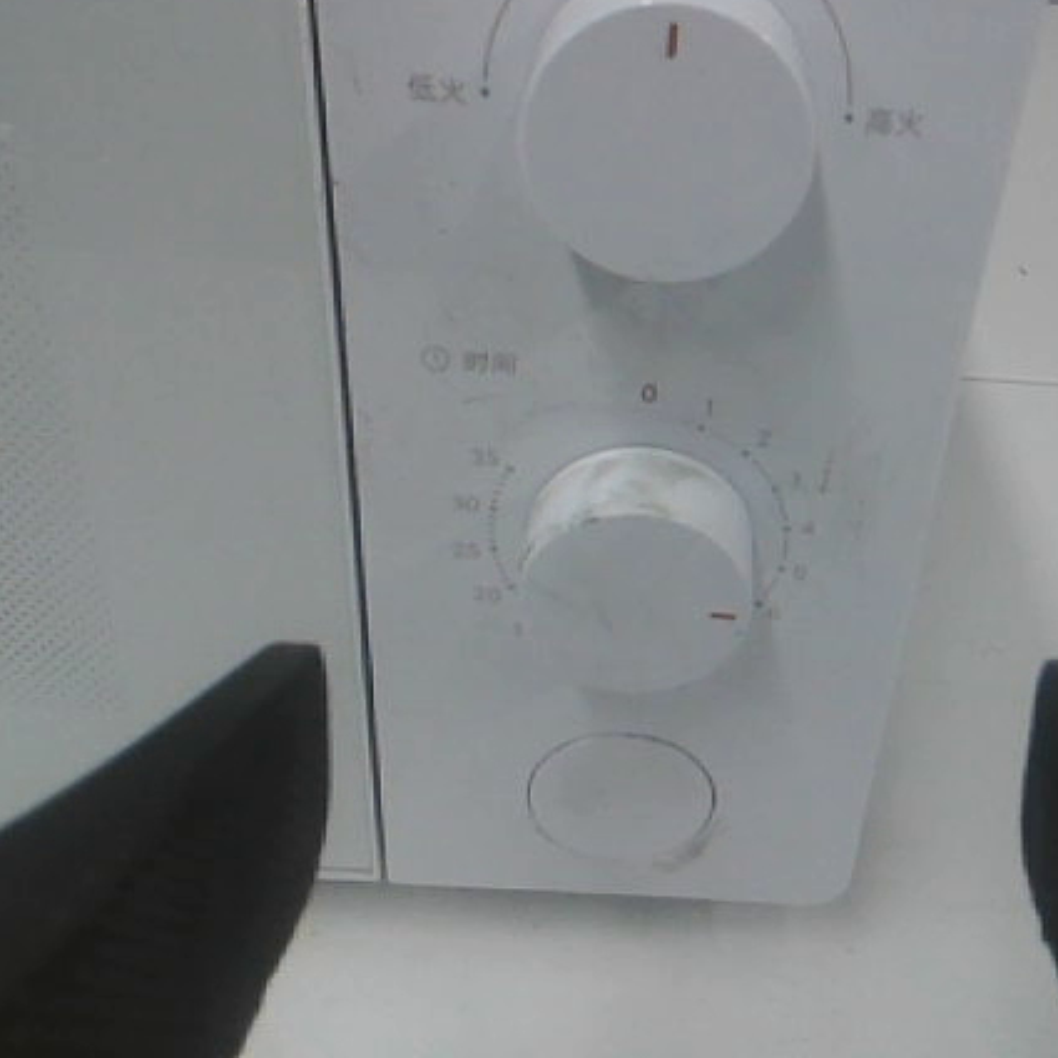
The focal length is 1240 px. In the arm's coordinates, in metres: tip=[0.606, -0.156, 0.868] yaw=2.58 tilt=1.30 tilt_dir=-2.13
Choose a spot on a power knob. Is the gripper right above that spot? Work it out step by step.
Power knob: pixel (663, 120)
Going straight down, the gripper lands: below the picture
Offset right in the picture ~ -0.003 m
Offset up in the picture ~ 0.063 m
Picture right, in the arm's axes = (cos(yaw), sin(yaw)) = (cos(2.58), sin(2.58)) = (-0.846, 0.533)
Picture up, in the arm's axes = (-sin(yaw), cos(yaw)) = (-0.533, -0.846)
Move = offset right * picture right + offset up * picture up = -0.003 * (-0.846, 0.533) + 0.063 * (-0.533, -0.846) = (-0.031, -0.055) m
New position = tip + move = (0.606, -0.156) + (-0.031, -0.055) = (0.575, -0.211) m
Distance to move = sqrt((-0.031)**2 + (-0.055)**2) = 0.063 m
Lined up (within 0.02 m)? 0.063 >= 0.02, so no
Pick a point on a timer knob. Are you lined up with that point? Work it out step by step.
Timer knob: pixel (636, 568)
Going straight down, the gripper lands: below the picture
Offset right in the picture ~ -0.006 m
Offset up in the picture ~ 0.056 m
Picture right, in the arm's axes = (cos(yaw), sin(yaw)) = (cos(2.58), sin(2.58)) = (-0.846, 0.533)
Picture up, in the arm's axes = (-sin(yaw), cos(yaw)) = (-0.533, -0.846)
Move = offset right * picture right + offset up * picture up = -0.006 * (-0.846, 0.533) + 0.056 * (-0.533, -0.846) = (-0.025, -0.051) m
New position = tip + move = (0.606, -0.156) + (-0.025, -0.051) = (0.581, -0.207) m
Distance to move = sqrt((-0.025)**2 + (-0.051)**2) = 0.057 m
Lined up (within 0.02 m)? 0.057 >= 0.02, so no
